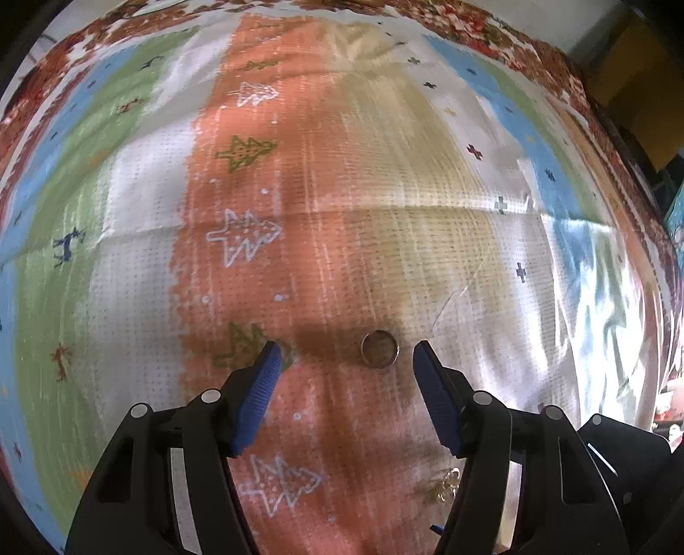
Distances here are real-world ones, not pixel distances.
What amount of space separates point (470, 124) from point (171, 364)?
0.321 m

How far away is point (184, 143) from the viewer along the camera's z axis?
14.6 cm

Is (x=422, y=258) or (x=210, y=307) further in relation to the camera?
(x=422, y=258)

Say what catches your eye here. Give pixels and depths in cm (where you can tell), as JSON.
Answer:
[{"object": "patterned cloth", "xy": [128, 239], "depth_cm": 12.0}, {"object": "silver ring", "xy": [380, 349]}]

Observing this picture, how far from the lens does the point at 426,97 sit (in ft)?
0.710

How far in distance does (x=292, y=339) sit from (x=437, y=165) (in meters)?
0.165

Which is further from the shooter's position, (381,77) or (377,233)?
(381,77)

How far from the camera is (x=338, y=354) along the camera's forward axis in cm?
13.2

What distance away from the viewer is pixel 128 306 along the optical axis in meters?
0.110

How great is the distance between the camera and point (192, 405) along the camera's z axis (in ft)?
0.221

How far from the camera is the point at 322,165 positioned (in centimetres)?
16.2

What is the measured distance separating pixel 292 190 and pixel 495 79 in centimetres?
46.4

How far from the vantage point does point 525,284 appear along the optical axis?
17.0 cm

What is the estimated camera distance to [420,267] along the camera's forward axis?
155mm

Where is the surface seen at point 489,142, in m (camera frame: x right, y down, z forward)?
(0.146, -0.143, 0.212)

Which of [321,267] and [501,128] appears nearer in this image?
[321,267]

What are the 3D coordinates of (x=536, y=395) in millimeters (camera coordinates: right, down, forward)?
(145, 86, 149)
